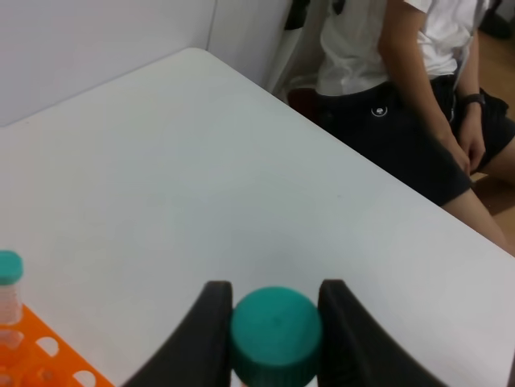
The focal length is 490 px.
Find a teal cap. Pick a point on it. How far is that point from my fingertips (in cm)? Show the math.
Where the fingertips would meet: pixel (275, 315), depth ≈ 12.4 cm
Teal cap: pixel (275, 334), depth ≈ 10.6 cm
Forward = object depth - fingertip depth = 10.6 - 12.4 = -1.8 cm
Right of the fingertips ≈ 0.0 cm
Down from the fingertips ≈ 0.0 cm
Straight-line distance = sqrt(forward^2 + right^2 + down^2) = sqrt((-1.8)^2 + 0.0^2 + 0.0^2) = 1.8 cm
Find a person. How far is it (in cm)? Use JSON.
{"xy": [402, 81], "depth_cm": 91.9}
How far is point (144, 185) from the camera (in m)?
0.50
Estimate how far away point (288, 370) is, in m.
0.10
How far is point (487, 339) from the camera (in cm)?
50.4
